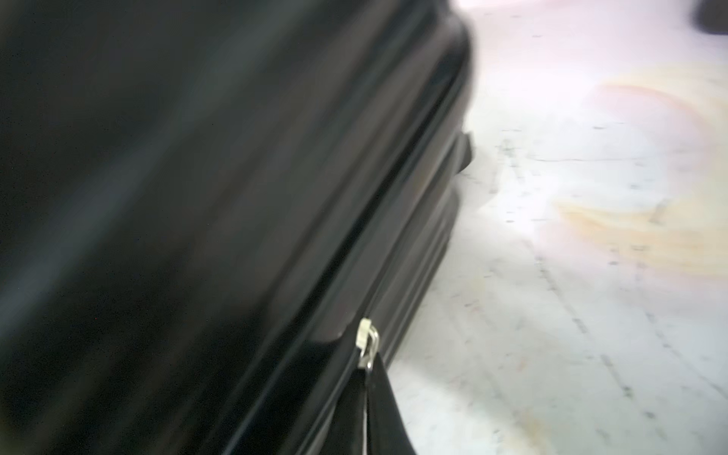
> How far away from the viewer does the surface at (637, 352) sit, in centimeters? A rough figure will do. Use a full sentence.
From the lens, the surface at (637, 352) is about 14 cm away.
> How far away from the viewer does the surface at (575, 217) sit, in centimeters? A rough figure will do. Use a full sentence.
From the lens, the surface at (575, 217) is about 18 cm away.
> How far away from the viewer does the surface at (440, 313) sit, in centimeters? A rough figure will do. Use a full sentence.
From the lens, the surface at (440, 313) is about 19 cm away.
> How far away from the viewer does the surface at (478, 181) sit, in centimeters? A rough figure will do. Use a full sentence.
From the lens, the surface at (478, 181) is about 21 cm away.
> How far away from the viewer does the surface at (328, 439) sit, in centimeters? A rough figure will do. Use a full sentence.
From the lens, the surface at (328, 439) is about 6 cm away.
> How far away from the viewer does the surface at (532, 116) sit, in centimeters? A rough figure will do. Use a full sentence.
From the lens, the surface at (532, 116) is about 22 cm away.
